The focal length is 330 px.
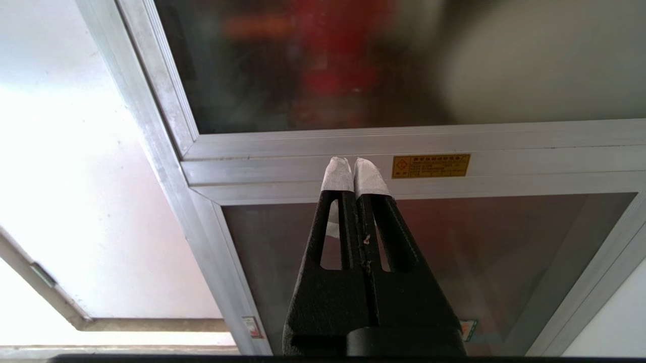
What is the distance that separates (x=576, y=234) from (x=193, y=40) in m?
0.554

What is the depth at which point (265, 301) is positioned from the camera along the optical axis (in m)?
0.589

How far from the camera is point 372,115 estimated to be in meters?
0.366

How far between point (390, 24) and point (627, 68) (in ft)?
0.777

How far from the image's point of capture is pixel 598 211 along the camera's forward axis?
434mm

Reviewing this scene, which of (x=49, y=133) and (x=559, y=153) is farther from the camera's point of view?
(x=49, y=133)

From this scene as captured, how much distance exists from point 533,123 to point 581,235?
223mm

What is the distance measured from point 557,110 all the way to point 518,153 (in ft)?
0.192

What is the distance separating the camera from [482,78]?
34.0 centimetres

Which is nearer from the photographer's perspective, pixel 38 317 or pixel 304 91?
pixel 304 91

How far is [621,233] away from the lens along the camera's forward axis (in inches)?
17.78

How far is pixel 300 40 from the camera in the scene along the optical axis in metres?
0.317

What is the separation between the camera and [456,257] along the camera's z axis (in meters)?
0.504

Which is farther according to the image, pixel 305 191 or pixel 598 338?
pixel 598 338

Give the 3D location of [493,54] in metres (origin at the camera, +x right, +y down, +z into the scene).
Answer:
(0.168, -0.129, 0.324)

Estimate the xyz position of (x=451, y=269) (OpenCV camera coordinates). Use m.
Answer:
(0.203, 0.140, 0.524)

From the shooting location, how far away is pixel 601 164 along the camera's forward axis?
1.255 ft

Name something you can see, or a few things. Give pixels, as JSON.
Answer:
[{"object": "glass", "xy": [343, 56]}]
